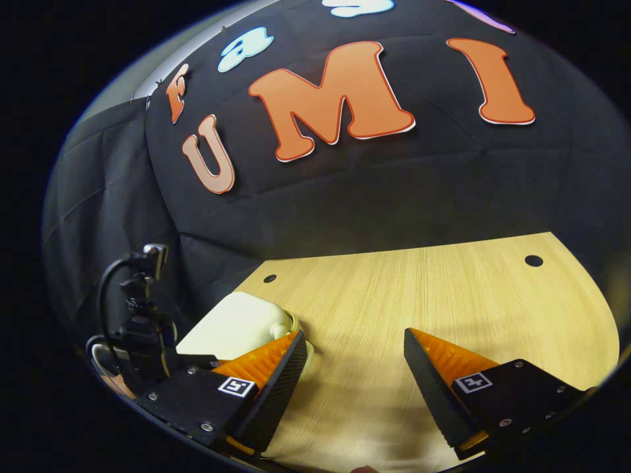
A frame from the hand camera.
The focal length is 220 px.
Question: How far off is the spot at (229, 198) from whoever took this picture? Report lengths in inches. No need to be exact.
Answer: 29 inches

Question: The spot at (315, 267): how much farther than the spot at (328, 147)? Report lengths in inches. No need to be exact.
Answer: 9 inches

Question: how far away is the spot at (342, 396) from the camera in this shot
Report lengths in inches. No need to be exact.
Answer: 11 inches

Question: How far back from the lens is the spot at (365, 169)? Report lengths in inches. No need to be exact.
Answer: 20 inches

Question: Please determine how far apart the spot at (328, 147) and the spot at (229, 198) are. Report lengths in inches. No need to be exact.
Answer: 17 inches

